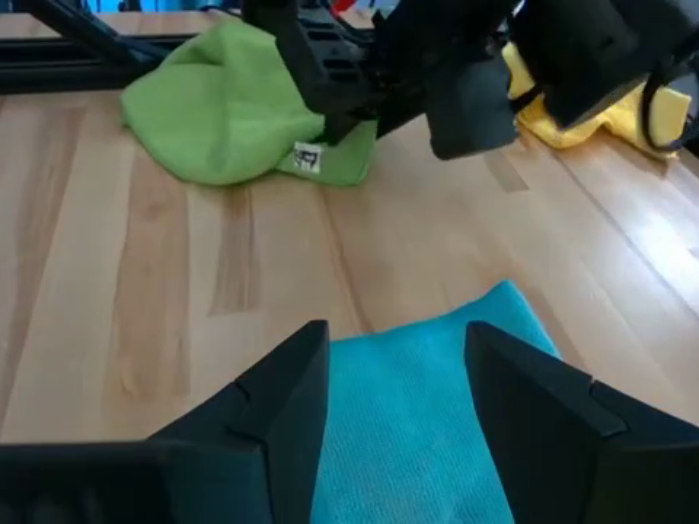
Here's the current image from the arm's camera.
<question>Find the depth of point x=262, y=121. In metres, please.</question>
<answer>Roughly 0.375 metres from the viewpoint.</answer>
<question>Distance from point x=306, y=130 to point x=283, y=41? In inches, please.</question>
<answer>The distance is about 4.1 inches.</answer>
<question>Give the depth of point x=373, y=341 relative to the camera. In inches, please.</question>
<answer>Depth: 10.5 inches.</answer>
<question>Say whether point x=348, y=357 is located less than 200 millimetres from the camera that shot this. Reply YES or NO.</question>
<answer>NO</answer>
